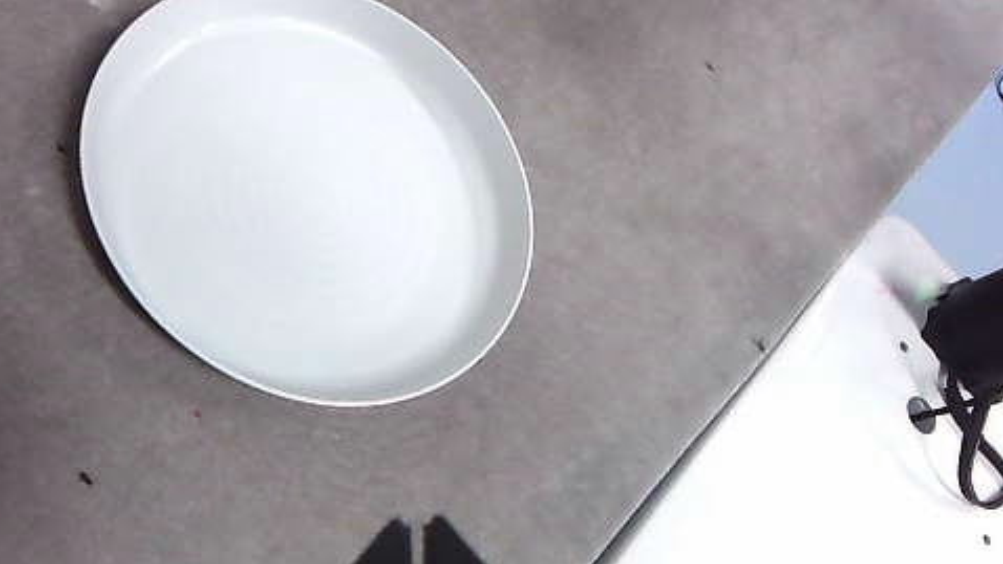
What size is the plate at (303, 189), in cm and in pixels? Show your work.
Real size ≈ 18.9 cm
Edges: (135, 19), (478, 362)
Apparent size = √((478 - 135)² + (362 - 19)²) = 485 px
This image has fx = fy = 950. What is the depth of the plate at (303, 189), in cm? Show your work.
Distance = focal length · real size / apparent size = 950 · 18.9 / 485 = 37.0 cm
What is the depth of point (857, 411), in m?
0.49
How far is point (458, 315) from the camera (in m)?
0.40
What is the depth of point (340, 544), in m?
0.35
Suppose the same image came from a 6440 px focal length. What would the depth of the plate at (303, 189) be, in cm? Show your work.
Distance = focal length · real size / apparent size = 6440 · 18.9 / 485 = 251.0 cm
